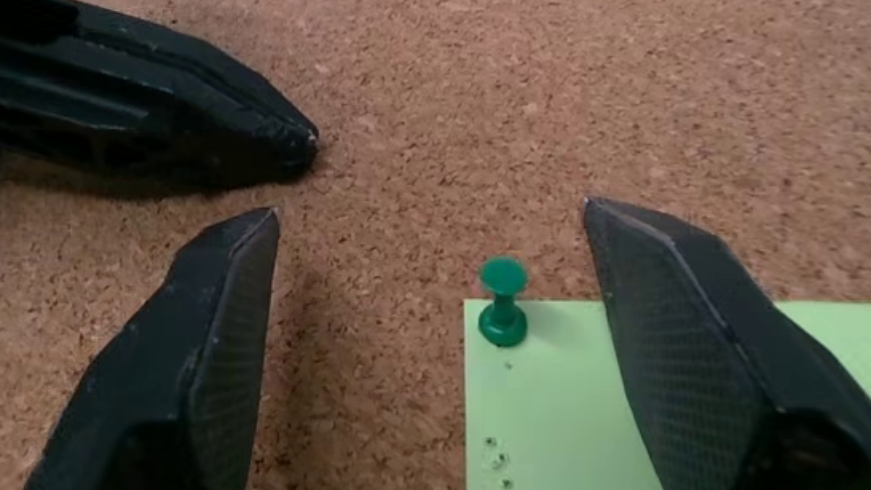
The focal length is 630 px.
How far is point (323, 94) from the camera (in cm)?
15.0
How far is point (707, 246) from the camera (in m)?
0.08
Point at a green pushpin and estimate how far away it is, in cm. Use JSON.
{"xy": [503, 302], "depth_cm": 9.4}
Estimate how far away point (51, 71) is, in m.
0.12
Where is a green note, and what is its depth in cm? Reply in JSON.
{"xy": [621, 414], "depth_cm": 8.8}
